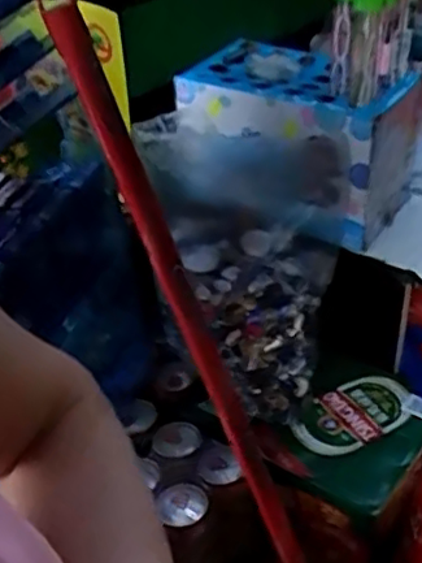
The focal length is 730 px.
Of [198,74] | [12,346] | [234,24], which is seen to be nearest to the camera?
[12,346]

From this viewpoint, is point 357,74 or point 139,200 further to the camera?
point 357,74

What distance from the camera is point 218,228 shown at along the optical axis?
82.0 cm

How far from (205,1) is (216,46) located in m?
0.06

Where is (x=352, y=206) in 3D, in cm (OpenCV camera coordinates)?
(14.9, -7.8, 76.6)

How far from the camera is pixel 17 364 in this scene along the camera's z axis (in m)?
0.35

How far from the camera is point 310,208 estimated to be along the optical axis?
0.79 meters

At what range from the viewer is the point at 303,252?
79.1 centimetres

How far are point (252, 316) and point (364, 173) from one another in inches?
7.29

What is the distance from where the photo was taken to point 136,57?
0.86 m

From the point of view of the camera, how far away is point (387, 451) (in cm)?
78.2

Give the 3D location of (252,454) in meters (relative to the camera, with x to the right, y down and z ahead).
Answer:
(0.037, 0.155, 0.647)

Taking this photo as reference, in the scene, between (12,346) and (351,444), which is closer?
(12,346)

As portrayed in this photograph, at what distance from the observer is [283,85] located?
798 millimetres

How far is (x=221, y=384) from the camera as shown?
0.61 metres

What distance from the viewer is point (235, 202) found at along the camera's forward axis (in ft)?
2.73

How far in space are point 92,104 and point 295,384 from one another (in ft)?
1.40

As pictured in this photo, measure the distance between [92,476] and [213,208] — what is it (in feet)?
1.72

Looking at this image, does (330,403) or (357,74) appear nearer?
(357,74)

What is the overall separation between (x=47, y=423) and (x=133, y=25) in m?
0.61

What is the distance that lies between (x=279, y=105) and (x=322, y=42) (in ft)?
0.77

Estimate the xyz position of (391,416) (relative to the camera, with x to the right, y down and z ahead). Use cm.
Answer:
(21.0, 15.7, 82.9)

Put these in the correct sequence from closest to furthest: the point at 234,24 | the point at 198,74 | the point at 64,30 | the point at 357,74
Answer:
the point at 64,30 → the point at 357,74 → the point at 198,74 → the point at 234,24
